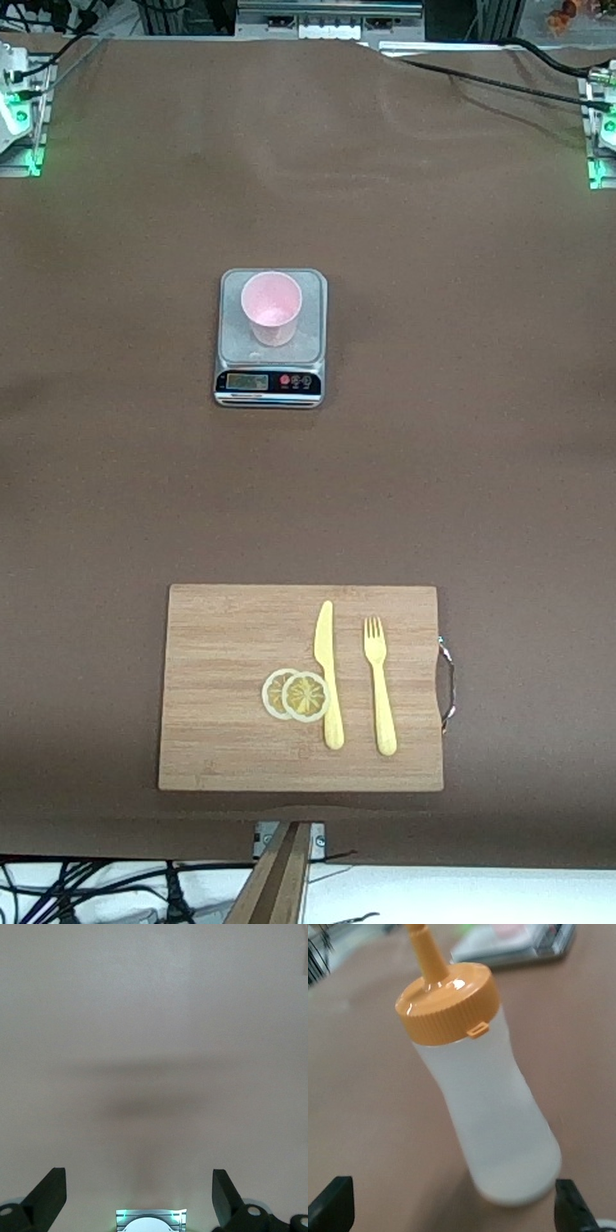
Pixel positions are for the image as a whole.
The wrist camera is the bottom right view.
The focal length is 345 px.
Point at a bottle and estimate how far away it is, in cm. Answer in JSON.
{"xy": [477, 1087], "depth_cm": 18.3}
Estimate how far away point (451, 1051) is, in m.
0.168
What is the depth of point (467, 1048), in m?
0.167
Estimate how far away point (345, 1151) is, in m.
0.338
